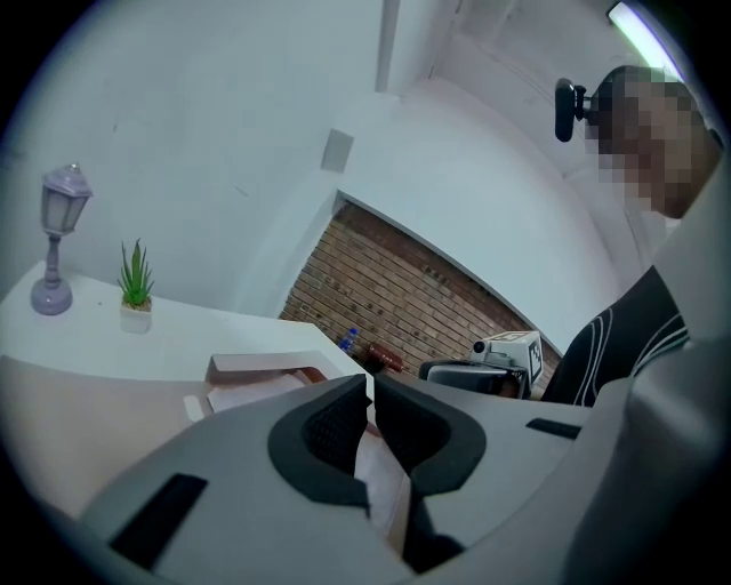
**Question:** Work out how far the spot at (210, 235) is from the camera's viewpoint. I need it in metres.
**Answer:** 0.474

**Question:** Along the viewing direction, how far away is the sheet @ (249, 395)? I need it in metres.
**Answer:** 0.215

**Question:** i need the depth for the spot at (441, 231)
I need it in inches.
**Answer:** 37.4

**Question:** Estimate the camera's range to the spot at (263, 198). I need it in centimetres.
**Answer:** 61.9

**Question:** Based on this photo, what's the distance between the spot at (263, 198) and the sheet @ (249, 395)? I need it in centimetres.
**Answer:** 74.1

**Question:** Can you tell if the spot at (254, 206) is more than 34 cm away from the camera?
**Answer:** Yes.

